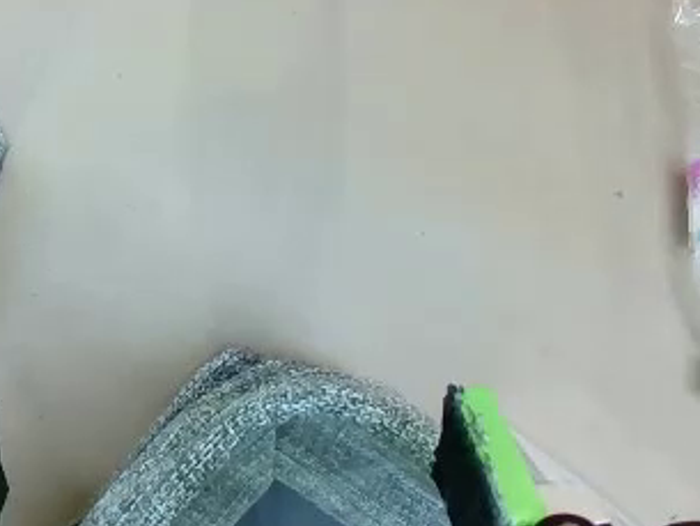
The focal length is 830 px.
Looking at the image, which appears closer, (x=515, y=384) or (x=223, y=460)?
(x=223, y=460)

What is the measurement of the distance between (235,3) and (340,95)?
0.160ft

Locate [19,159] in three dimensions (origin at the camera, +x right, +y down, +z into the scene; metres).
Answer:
(-0.106, -0.032, 0.249)

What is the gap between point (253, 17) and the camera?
0.907 feet

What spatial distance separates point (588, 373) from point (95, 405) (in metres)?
0.184

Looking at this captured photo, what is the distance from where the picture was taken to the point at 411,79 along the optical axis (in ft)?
0.966

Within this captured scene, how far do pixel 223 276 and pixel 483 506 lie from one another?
0.165 m

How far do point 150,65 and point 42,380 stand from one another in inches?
4.33

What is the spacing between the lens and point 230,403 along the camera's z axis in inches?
7.24

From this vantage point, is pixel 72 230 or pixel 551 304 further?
pixel 551 304

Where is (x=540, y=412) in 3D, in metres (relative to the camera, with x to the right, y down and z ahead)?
(0.073, 0.057, 0.306)

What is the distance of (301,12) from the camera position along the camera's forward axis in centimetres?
28.2

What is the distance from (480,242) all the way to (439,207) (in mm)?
20

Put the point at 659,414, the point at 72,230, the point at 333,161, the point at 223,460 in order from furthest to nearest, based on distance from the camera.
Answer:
1. the point at 659,414
2. the point at 333,161
3. the point at 72,230
4. the point at 223,460

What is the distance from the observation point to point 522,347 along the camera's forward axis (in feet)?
0.997

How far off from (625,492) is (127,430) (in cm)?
19.8

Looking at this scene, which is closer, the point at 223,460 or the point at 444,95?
the point at 223,460

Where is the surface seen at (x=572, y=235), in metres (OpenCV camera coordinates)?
(0.086, -0.009, 0.313)

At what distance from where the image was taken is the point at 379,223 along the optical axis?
0.287m

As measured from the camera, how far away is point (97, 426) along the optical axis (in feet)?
0.833

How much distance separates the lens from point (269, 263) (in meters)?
0.274

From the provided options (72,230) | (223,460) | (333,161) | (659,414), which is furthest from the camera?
(659,414)

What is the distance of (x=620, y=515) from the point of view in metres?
0.316
